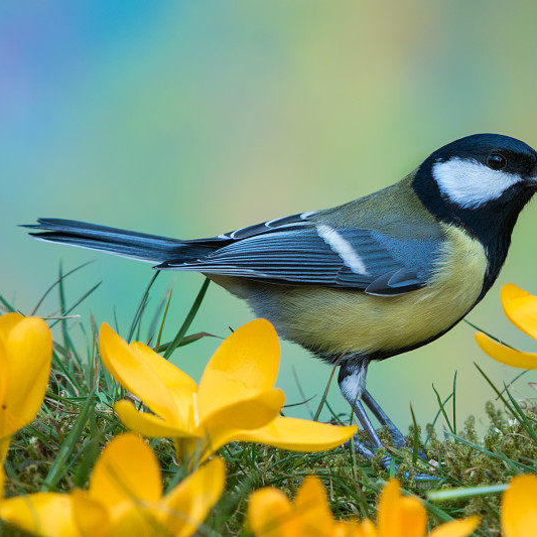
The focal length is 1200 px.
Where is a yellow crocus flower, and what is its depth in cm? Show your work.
Position in the image: (214, 396)
Endpoints: (109, 372), (355, 428)
Size in pixels = √((355 − 109)² + (428 − 372)²) = 252 px
Real size ≈ 6.0 cm
Distance = focal length × real size ÷ size in pixels = 1200 × 6.0 ÷ 252 = 28.6 cm
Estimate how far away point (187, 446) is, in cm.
28.5
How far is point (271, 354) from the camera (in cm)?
29.5
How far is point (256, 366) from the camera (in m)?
0.29
